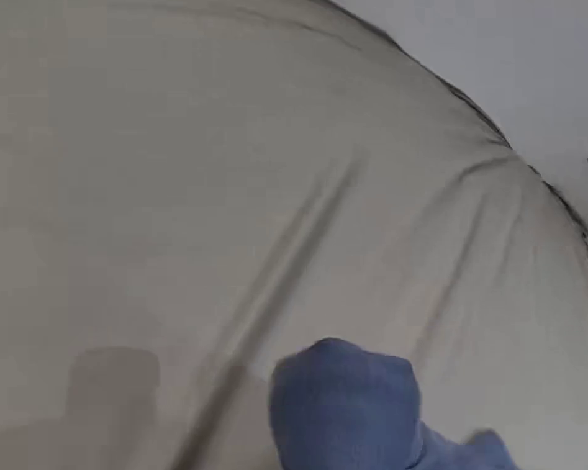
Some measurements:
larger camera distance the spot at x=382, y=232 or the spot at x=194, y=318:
the spot at x=382, y=232
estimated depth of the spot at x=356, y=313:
0.29 m
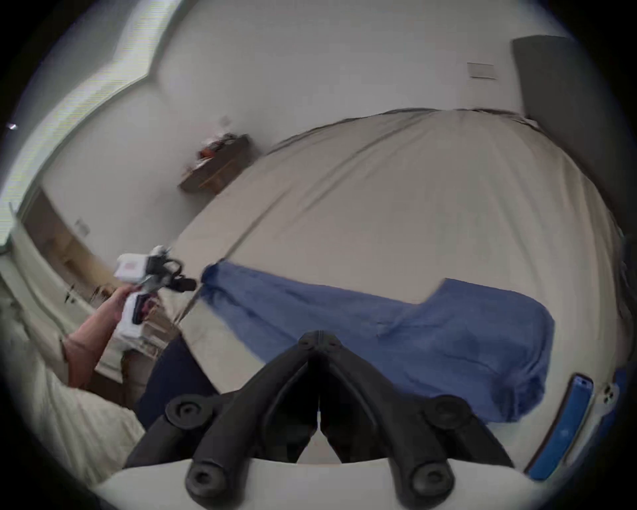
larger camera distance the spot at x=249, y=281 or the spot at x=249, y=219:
the spot at x=249, y=219
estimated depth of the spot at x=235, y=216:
0.72 m
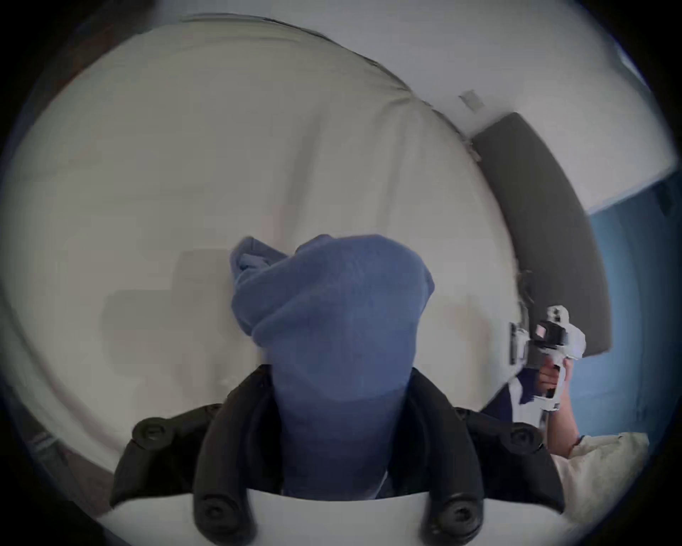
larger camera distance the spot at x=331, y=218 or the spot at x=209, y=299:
the spot at x=331, y=218
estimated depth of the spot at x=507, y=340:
0.52 m
